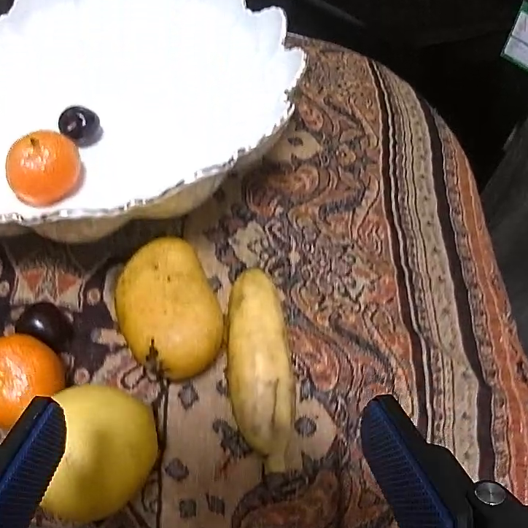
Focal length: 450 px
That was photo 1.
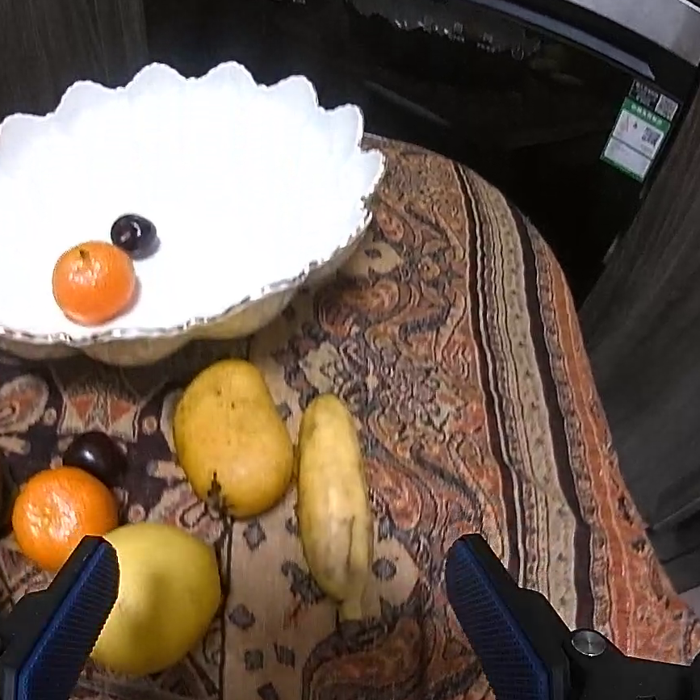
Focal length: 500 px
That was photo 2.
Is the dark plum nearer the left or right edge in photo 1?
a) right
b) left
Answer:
b)
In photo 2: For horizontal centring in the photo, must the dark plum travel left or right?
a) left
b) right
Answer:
b)
